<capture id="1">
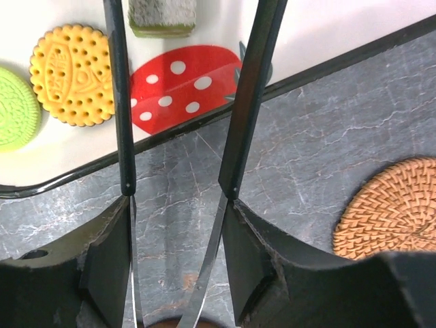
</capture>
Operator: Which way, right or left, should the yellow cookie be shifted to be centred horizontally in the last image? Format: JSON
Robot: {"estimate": "right"}
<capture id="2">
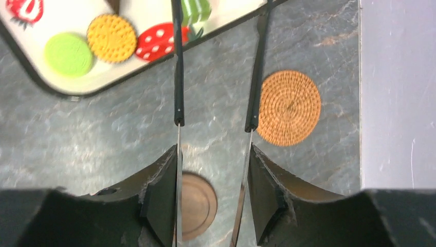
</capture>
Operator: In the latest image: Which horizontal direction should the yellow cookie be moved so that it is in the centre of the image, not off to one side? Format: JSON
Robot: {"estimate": "right"}
